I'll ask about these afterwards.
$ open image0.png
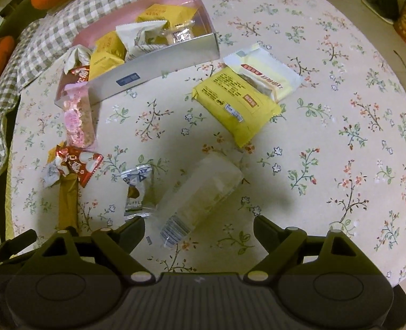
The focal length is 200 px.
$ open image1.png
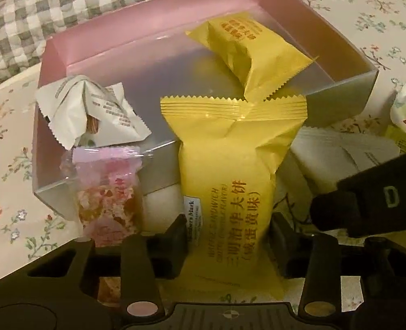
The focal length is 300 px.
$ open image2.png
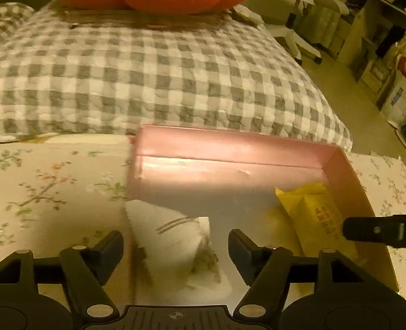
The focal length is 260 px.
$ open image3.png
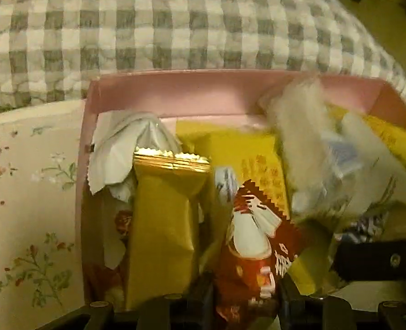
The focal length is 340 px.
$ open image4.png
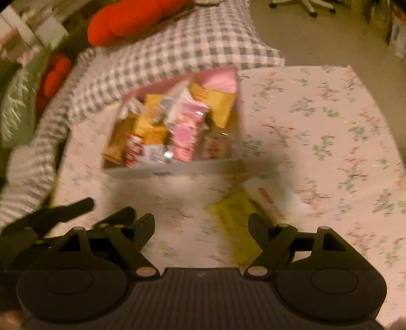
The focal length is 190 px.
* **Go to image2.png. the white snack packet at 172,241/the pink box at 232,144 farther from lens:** the pink box
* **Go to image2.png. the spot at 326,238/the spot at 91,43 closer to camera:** the spot at 326,238
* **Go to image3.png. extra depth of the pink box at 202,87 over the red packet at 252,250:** 123 mm
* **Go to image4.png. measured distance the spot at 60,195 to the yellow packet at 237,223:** 439 mm
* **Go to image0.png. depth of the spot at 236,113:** 184 mm
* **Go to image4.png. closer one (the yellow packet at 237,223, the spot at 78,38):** the yellow packet at 237,223
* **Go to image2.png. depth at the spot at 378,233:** 141 mm
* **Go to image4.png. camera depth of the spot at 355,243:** 182 mm
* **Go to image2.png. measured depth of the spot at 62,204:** 214 mm
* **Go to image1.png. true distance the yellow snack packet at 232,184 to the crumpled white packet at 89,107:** 129 mm
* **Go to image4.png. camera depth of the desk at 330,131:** 251 mm
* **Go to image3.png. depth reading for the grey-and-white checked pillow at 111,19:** 251 mm
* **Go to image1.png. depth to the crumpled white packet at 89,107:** 204 mm
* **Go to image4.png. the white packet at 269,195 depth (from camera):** 237 mm
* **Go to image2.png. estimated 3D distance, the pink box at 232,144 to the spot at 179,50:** 139 mm
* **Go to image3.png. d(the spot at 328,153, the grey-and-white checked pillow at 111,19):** 198 mm
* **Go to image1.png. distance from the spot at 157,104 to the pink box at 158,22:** 119 mm
